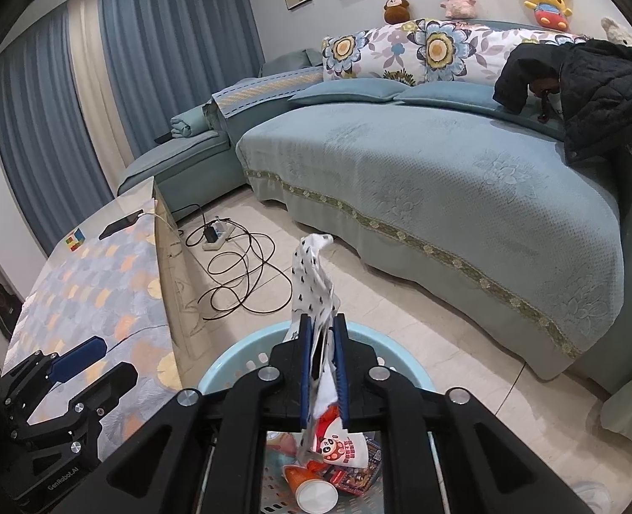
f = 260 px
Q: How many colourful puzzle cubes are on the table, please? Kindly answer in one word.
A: One
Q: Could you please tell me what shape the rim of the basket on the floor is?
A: The rim of the basket is round.
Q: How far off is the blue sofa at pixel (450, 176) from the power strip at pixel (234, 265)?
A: 0.839 metres
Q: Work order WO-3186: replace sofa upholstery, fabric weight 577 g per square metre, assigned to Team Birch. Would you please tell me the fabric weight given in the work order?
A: The fabric weight is 577 g per square metre.
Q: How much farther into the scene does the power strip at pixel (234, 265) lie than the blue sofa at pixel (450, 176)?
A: 0.580 metres
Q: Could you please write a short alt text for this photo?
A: A black gripper holds a spotted white cloth over a basket of rubbish in a living room.
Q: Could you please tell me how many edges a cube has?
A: Twelve edges
